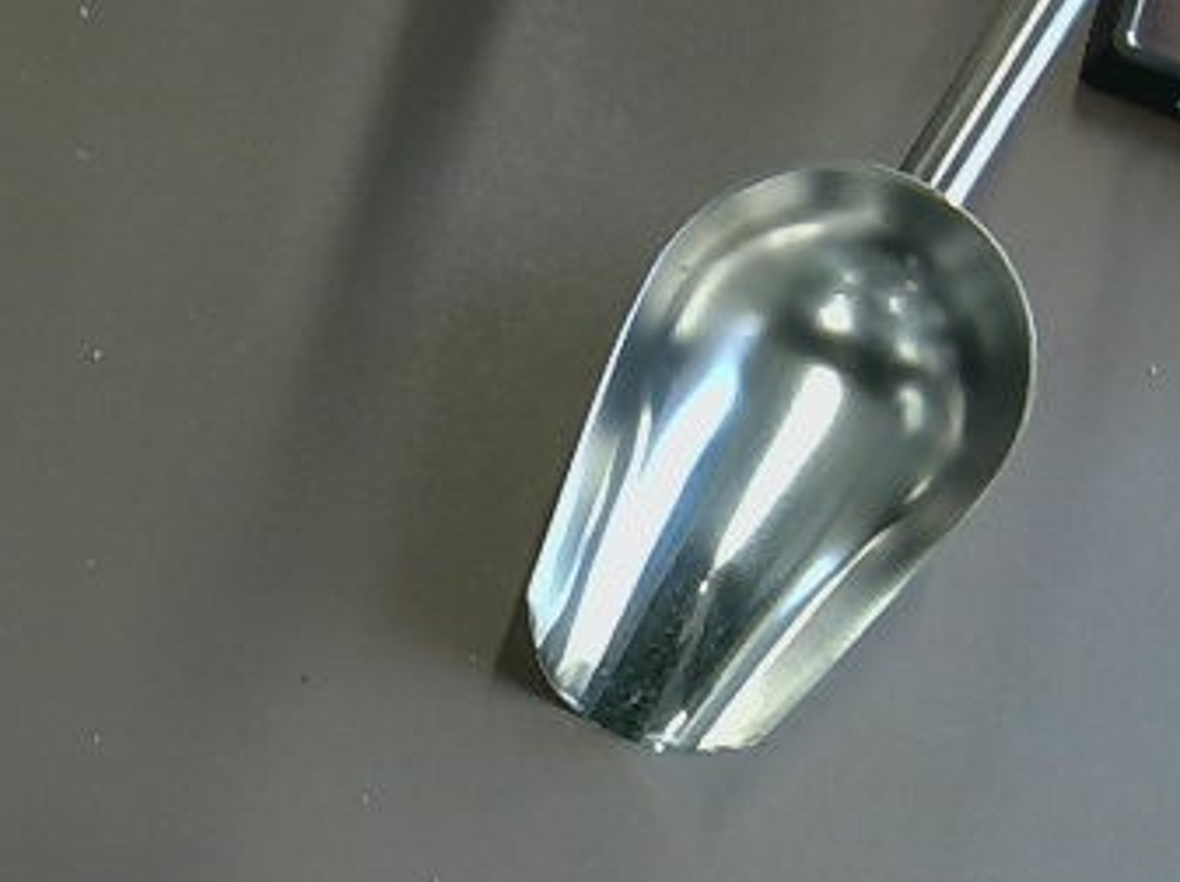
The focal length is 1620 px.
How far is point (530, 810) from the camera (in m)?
0.402
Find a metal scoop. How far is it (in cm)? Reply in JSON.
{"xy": [786, 463], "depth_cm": 39.9}
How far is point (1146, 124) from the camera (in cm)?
44.9
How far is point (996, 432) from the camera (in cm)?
38.7
